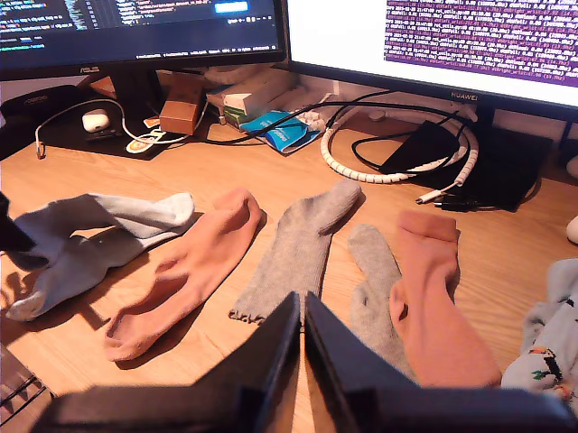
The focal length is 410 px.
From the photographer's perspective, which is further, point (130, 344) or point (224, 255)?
point (224, 255)

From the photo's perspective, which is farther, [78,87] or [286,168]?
[78,87]

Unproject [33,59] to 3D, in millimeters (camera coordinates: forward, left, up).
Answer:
(667, 426, 259)

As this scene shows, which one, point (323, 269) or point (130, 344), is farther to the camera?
point (323, 269)

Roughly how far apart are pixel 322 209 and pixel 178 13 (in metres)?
0.371

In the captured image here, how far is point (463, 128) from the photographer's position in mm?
596

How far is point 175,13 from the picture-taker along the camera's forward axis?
60.5 centimetres

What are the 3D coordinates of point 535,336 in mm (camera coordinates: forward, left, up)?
(344, -201, -99)

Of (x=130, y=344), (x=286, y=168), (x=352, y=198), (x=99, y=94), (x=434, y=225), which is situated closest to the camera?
(x=130, y=344)

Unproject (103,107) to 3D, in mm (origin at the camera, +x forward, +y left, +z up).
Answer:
(818, 381, 221)

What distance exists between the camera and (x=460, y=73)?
476 mm

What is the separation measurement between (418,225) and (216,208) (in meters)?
0.244

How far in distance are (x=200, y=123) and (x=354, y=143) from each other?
0.298 meters

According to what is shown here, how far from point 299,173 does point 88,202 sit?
0.283 metres

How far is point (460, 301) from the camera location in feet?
1.315

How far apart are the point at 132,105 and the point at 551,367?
0.745 meters

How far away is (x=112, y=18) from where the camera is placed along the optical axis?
2.025 feet

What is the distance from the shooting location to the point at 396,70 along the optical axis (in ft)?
1.724

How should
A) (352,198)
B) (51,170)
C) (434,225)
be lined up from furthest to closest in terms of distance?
(51,170) → (352,198) → (434,225)

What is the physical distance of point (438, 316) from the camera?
0.353 m

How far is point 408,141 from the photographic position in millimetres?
619

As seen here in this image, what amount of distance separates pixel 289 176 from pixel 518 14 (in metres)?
0.334

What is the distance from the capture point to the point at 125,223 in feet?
1.643
